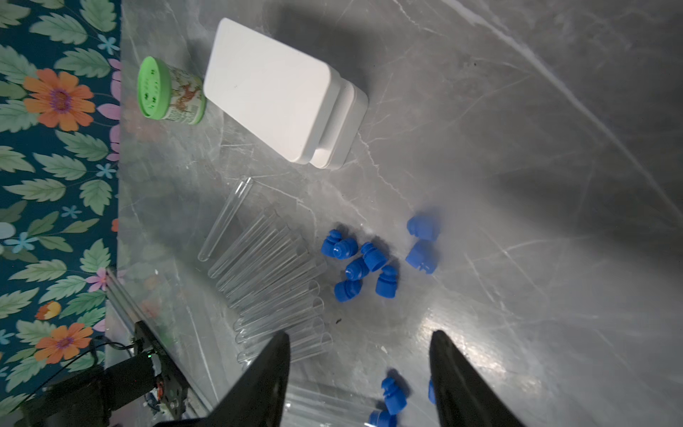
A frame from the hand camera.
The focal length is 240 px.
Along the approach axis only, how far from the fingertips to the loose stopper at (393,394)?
About 45 millimetres along the axis.
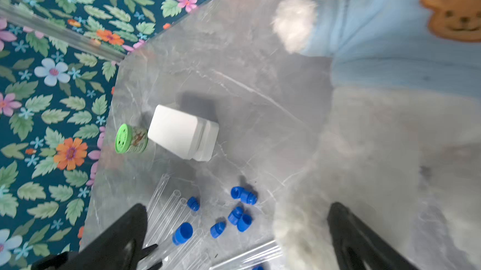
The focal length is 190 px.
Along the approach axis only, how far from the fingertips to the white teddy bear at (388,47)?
About 81 millimetres along the axis.
